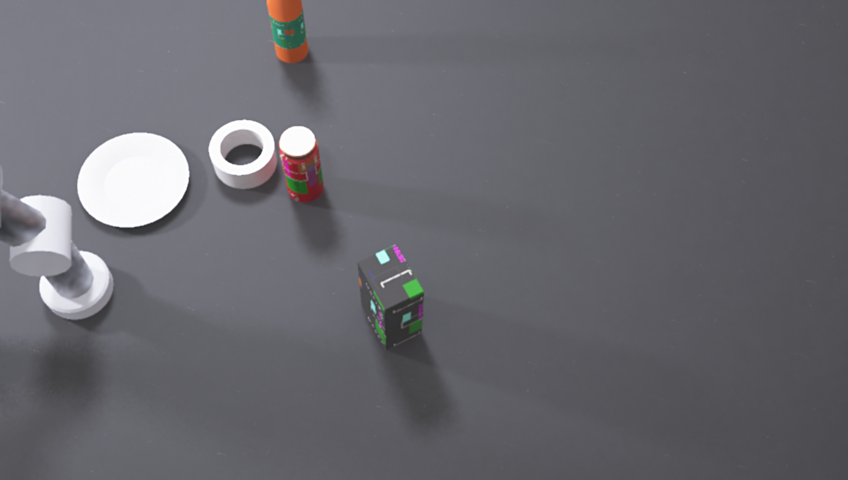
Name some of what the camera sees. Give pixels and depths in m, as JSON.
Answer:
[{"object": "box", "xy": [391, 296], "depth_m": 1.367}, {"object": "plate", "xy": [133, 179], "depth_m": 1.631}]

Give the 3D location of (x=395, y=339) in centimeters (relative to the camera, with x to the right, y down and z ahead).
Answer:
(-4.5, 15.6, 148.0)

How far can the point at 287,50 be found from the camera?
1.725 m

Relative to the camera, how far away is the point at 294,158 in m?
1.495

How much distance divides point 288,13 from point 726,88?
81.2 centimetres

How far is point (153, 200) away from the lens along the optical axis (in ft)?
5.290

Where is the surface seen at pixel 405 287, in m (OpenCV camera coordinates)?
(-0.027, 0.069, 1.374)

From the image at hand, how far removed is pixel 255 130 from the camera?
1.630 metres

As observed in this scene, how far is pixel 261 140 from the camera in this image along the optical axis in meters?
1.638

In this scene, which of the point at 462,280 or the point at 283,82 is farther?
the point at 283,82

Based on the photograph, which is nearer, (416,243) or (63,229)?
(63,229)

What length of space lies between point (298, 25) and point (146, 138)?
33.3cm

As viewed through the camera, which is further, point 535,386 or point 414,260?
point 414,260

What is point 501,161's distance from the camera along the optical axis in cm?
166.8

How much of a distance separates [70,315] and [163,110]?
0.419m

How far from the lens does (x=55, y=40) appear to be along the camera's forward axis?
177.0cm

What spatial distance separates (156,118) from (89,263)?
314 mm

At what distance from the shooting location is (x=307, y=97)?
5.652 ft
